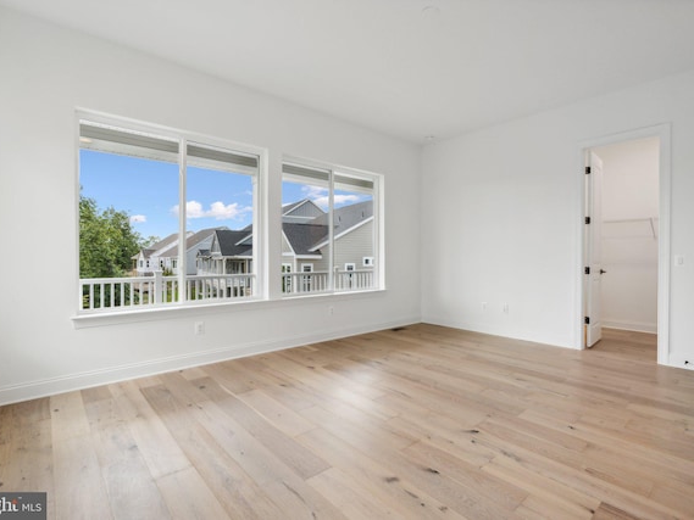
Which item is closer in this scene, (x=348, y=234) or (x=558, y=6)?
(x=558, y=6)

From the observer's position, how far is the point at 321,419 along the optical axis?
2.39m

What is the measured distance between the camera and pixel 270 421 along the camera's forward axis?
2.35m

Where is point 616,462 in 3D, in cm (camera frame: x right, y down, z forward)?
(144, 108, 185)

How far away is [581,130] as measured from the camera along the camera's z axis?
4.06 meters

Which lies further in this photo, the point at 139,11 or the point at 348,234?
the point at 348,234

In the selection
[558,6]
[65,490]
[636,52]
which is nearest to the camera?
[65,490]

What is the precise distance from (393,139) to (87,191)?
3.98m

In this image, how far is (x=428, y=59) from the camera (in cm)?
324

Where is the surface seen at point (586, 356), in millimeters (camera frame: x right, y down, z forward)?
(2657, 1071, 3847)

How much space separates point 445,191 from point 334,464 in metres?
4.53

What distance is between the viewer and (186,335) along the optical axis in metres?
3.48

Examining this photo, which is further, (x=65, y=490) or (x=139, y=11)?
(x=139, y=11)

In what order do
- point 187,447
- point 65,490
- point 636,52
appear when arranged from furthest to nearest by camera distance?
point 636,52, point 187,447, point 65,490

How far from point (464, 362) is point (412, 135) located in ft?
11.2

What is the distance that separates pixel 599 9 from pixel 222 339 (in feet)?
14.1

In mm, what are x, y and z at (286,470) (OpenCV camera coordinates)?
(-313, 1088, 1811)

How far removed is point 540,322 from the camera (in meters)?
4.44

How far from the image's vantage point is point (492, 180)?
4.93 meters

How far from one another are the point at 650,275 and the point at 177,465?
20.5 ft

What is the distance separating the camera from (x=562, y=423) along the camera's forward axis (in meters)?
2.30

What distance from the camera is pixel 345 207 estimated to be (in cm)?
504

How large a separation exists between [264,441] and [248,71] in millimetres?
3307
